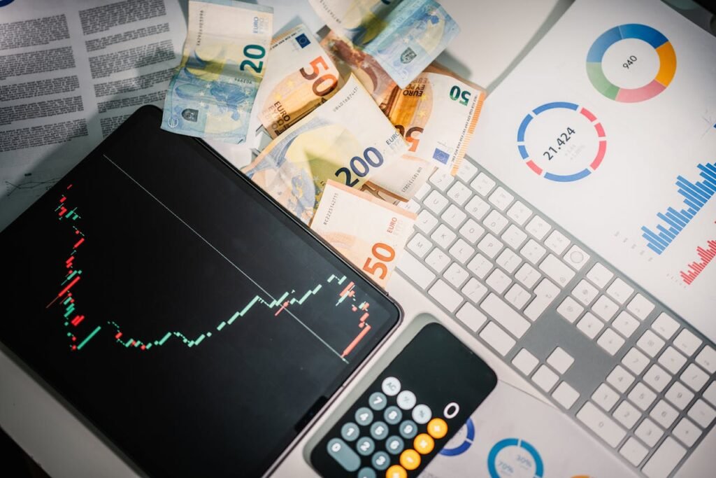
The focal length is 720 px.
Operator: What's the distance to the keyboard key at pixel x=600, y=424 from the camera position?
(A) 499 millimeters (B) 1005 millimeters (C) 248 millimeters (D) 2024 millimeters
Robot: A
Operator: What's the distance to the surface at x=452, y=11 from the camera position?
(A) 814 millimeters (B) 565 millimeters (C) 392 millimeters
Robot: B
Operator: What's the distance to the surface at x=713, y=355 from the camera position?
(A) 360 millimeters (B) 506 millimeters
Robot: B
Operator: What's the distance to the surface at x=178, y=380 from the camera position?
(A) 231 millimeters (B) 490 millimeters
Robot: B
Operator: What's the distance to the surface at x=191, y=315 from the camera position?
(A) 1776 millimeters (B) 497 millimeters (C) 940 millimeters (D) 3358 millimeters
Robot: B
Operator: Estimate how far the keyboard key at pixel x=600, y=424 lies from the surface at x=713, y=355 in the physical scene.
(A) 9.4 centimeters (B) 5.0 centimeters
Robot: A
